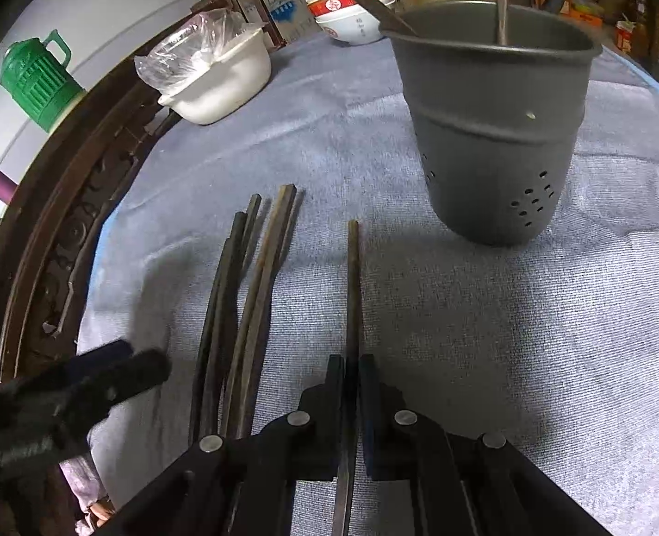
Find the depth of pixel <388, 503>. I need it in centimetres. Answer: about 9.1 centimetres
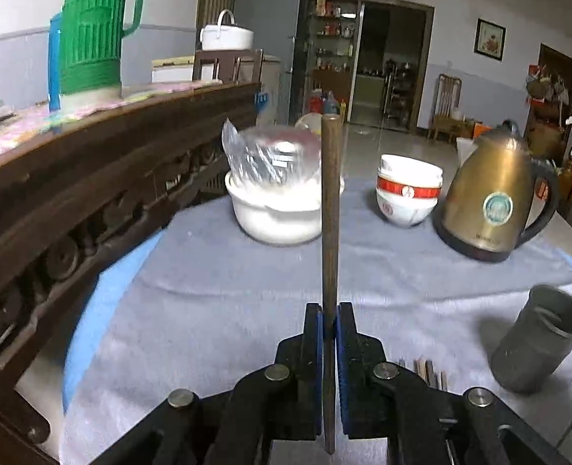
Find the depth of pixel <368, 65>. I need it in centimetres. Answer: about 416.2 centimetres
